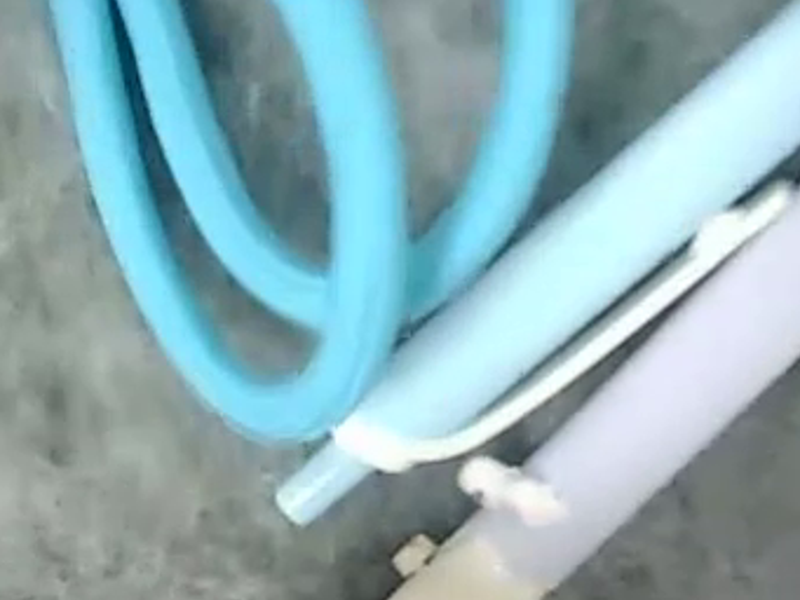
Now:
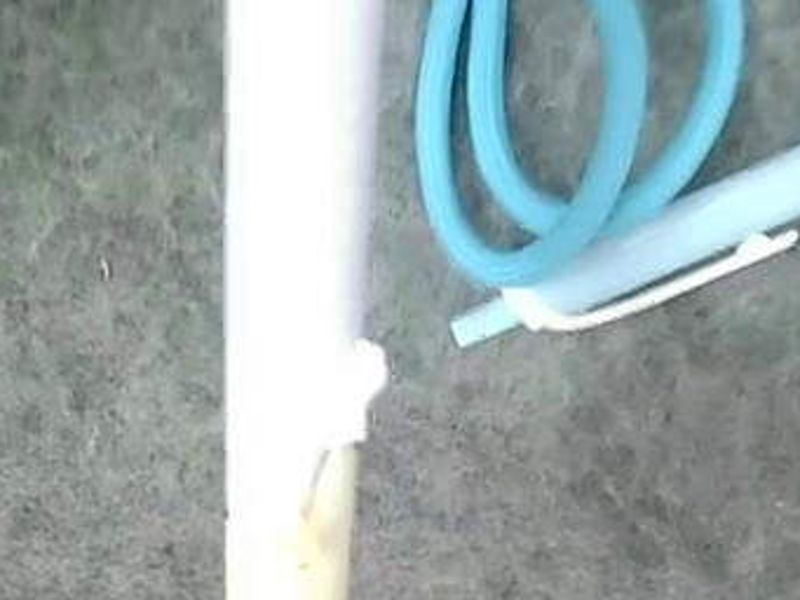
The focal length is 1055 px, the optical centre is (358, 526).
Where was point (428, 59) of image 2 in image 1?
[87, 103]
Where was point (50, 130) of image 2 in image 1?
out of view
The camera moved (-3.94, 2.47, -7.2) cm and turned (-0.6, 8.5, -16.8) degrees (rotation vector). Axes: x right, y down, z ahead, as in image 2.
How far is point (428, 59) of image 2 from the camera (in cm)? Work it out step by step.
In image 1: (87, 103)
Lens distortion: small
Without the rotation = (87, 103) rotated by (0.6, -8.5, 16.8) degrees = (58, -14)
Shift in x = 58 - 428 = -370 px
Pixels from centre = 58 - 358 = -300 px
Depth = (focal length * move right - pixels from centre * move ahead) / shift = (1055 * (-3.94) - (-300) * (-7.2)) / (-370) = (-4156.7 - 2160) / (-370) = -6316.7 / (-370) = 17.1 cm
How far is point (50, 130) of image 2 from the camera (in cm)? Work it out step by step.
In image 1: out of view, so can't triangulate
Estimated depth ≈ 17.6 cm
